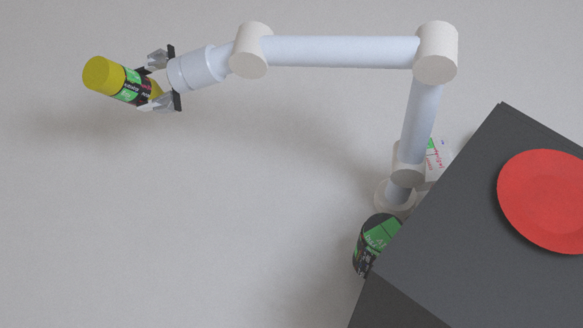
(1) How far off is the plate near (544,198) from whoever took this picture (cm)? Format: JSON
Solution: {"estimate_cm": 94.1}
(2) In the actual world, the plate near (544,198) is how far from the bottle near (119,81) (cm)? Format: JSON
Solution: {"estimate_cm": 71.8}
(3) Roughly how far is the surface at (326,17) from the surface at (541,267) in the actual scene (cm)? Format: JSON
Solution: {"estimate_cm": 97.4}
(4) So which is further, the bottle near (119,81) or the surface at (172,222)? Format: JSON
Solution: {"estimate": "surface at (172,222)"}
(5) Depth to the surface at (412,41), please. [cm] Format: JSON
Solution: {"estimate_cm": 96.7}
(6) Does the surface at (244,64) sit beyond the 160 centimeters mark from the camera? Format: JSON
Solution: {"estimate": false}
